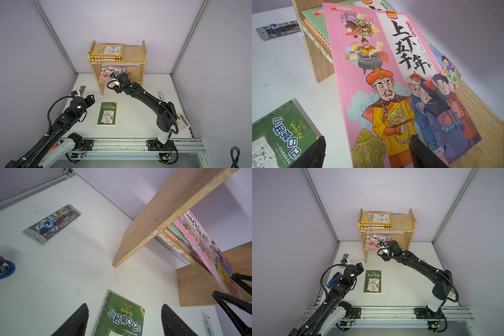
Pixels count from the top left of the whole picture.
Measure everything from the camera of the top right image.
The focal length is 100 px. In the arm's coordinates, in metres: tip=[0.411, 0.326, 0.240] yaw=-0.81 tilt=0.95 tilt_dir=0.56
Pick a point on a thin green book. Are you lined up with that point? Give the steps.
Thin green book: at (313, 15)
Going straight down, the gripper lands at: (367, 141)
Gap right in the image: about -0.083 m
Gap up in the image: about 0.158 m
Image right, in the arm's axes = (cos(yaw), sin(yaw)) = (cos(-0.81), sin(-0.81)) = (0.689, -0.724)
Image up, in the arm's axes = (-sin(yaw), cos(yaw)) = (0.724, 0.689)
Move = gap right * image right + gap up * image up = -0.083 * (0.689, -0.724) + 0.158 * (0.724, 0.689) = (0.057, 0.169) m
New position = tip + move = (0.411, 0.326) + (0.057, 0.169) = (0.468, 0.495) m
Distance to move = sqrt(0.057^2 + 0.169^2) = 0.178 m
Lined up (within 0.02 m)? 0.178 >= 0.02, so no
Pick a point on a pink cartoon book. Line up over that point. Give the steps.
Pink cartoon book: at (380, 76)
Going straight down, the gripper lands at: (367, 141)
Gap right in the image: about 0.015 m
Gap up in the image: about 0.068 m
Image right, in the arm's axes = (cos(yaw), sin(yaw)) = (cos(-0.81), sin(-0.81)) = (0.689, -0.724)
Image up, in the arm's axes = (-sin(yaw), cos(yaw)) = (0.724, 0.689)
Move = gap right * image right + gap up * image up = 0.015 * (0.689, -0.724) + 0.068 * (0.724, 0.689) = (0.060, 0.036) m
New position = tip + move = (0.411, 0.326) + (0.060, 0.036) = (0.471, 0.362) m
Distance to move = sqrt(0.060^2 + 0.036^2) = 0.070 m
Already lined up (within 0.02 m)? 0.070 >= 0.02, so no
